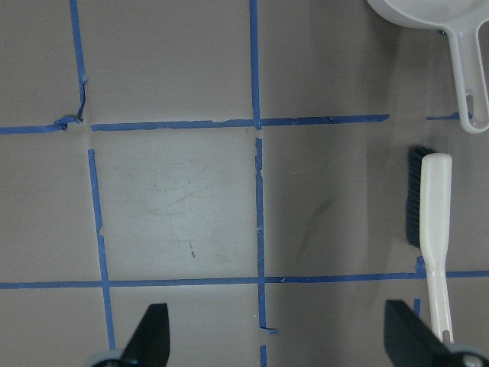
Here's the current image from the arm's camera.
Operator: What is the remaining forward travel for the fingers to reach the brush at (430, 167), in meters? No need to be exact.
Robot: 0.30 m
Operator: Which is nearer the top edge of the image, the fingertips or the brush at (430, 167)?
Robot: the brush at (430, 167)
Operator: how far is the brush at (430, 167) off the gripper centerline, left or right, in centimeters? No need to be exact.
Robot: 22 cm right
